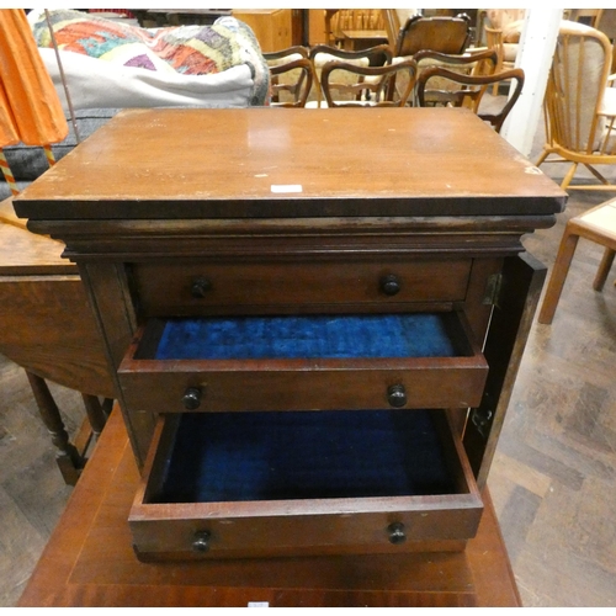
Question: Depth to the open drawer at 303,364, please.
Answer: 67.6 centimetres

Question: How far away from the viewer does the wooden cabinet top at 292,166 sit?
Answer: 69.0 centimetres

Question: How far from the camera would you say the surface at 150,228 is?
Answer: 63.8 centimetres

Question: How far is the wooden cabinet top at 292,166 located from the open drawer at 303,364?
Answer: 19.5 centimetres

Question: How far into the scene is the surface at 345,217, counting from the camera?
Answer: 63.3 centimetres

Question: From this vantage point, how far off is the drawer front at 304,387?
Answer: 68.5 centimetres

